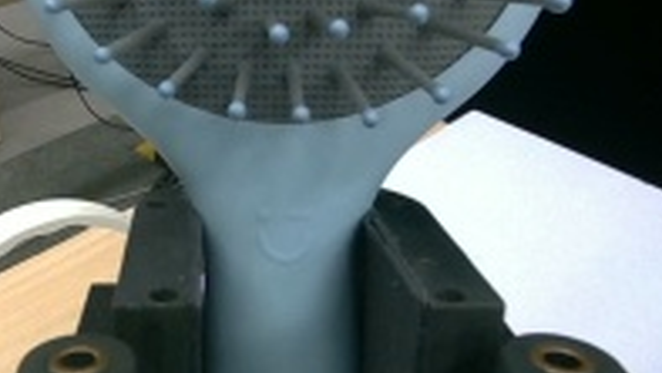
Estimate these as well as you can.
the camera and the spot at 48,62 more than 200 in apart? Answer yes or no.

no

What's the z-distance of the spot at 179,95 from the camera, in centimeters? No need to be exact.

Approximately 9 cm.

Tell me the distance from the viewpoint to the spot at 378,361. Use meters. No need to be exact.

Somewhere near 0.09 m.

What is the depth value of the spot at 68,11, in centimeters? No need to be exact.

I'd say 8 cm.

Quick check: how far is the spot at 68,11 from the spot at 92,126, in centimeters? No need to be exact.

roughly 185 cm

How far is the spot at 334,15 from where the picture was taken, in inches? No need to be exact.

It's about 3 in away.

